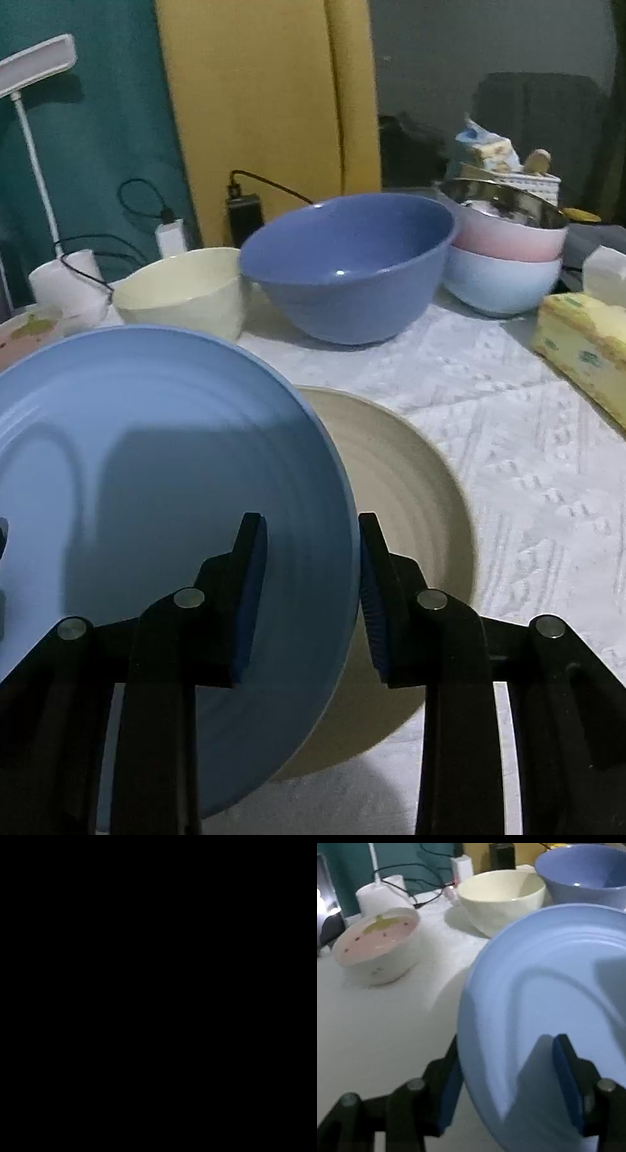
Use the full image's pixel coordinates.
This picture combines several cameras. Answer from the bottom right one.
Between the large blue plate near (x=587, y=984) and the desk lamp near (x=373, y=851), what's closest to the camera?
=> the large blue plate
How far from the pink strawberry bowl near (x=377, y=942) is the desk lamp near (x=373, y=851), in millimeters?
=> around 176 millimeters
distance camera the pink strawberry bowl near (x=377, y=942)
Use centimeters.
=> around 31.9 centimeters
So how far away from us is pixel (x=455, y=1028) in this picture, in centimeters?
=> around 22.6 centimeters
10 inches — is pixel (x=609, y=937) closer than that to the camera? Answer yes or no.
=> yes
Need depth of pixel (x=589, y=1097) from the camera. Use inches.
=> around 2.7 inches
